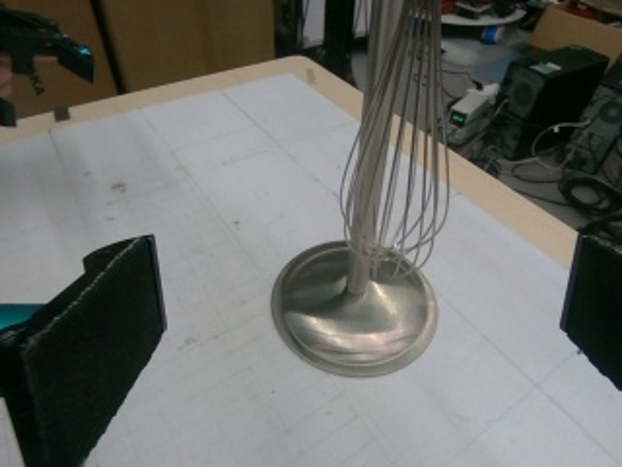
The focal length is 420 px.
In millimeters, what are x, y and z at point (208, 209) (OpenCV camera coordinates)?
(-112, -27, 468)

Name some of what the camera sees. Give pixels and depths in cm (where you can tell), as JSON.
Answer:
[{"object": "stand", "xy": [356, 320], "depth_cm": 35.8}, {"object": "whisk", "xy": [395, 144]}]

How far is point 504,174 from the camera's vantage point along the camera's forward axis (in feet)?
5.345

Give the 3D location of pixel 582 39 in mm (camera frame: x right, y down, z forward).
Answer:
(1365, -974, 2089)

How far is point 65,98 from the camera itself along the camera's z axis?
1.836 metres

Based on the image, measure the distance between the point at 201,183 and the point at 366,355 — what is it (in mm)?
285

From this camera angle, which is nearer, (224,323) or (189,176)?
(224,323)

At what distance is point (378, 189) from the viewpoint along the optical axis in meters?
0.288

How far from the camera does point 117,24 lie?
5.609 ft

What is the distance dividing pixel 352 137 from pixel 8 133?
0.474 metres

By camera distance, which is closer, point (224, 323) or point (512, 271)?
point (224, 323)

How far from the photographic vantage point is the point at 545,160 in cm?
168.0

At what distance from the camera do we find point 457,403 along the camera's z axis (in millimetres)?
311

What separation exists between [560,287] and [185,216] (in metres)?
0.378

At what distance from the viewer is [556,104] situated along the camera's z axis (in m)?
1.542

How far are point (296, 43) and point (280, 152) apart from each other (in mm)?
1768

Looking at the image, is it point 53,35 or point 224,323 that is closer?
point 224,323

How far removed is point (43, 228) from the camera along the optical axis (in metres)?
0.441
